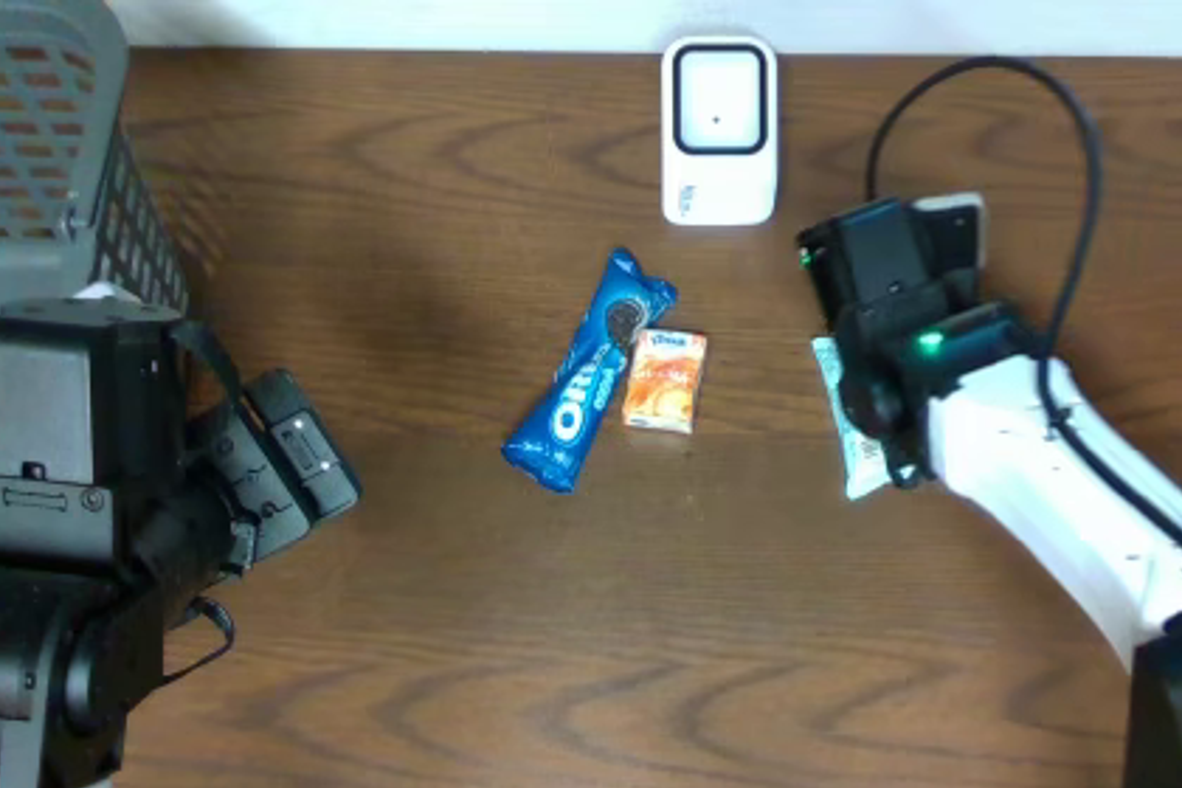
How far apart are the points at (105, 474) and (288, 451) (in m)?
0.135
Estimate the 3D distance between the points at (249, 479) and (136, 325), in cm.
12.5
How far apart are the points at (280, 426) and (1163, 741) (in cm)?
37.4
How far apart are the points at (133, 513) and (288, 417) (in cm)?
11.0
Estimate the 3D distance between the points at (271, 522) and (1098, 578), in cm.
34.2
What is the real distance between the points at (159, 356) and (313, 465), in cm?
13.0
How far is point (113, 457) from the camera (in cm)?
42.4
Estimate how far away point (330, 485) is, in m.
0.557
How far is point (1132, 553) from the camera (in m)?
0.501
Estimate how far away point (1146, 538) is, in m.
0.503
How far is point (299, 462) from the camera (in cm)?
55.4
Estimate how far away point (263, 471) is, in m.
0.534
